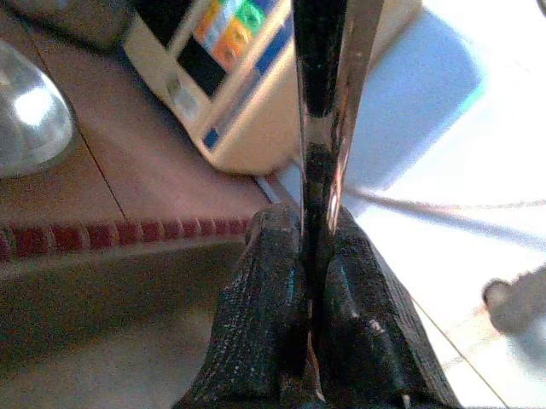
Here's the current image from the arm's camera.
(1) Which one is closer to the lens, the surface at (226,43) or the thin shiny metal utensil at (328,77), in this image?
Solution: thin shiny metal utensil at (328,77)
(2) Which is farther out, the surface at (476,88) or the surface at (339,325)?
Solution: surface at (476,88)
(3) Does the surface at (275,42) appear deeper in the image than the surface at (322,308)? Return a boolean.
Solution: true
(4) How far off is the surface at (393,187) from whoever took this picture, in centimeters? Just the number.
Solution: 39.8
